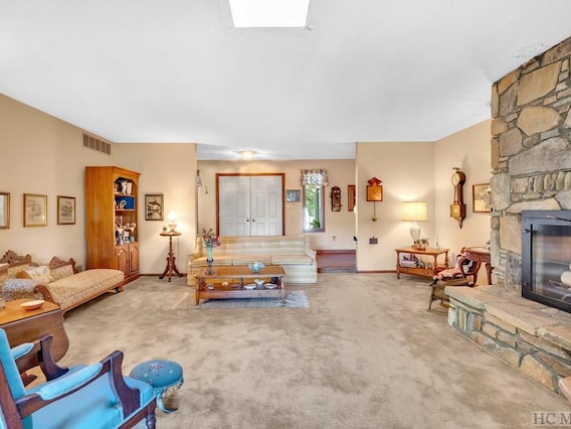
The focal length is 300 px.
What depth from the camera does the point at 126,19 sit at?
2052 mm

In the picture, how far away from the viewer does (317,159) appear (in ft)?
26.4

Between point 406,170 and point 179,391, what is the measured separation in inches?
211

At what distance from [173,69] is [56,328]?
2476mm

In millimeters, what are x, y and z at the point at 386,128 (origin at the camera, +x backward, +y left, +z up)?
(-4964, -1653, 1414)

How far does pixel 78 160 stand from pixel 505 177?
574cm

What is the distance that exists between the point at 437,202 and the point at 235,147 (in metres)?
4.13

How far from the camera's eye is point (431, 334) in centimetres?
303

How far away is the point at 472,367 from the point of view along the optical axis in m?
2.43

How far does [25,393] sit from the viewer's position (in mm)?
1087

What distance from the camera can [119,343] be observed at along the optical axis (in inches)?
109

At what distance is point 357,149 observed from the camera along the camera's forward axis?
5853 mm

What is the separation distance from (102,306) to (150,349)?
171 cm

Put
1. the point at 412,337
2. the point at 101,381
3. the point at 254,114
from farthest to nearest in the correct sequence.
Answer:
the point at 254,114 > the point at 412,337 > the point at 101,381

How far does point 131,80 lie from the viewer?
299 centimetres

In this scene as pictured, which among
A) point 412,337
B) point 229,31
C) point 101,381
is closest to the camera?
point 101,381

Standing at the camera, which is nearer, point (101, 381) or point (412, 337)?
point (101, 381)

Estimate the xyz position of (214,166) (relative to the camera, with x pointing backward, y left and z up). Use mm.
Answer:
(-7864, 1896, 1270)

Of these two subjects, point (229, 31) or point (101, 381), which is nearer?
point (101, 381)

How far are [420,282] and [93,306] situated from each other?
502cm

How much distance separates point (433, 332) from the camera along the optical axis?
308 cm

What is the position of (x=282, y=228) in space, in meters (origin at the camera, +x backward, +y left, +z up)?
(-8.05, 0.08, -0.37)

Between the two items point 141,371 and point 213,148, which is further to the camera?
point 213,148
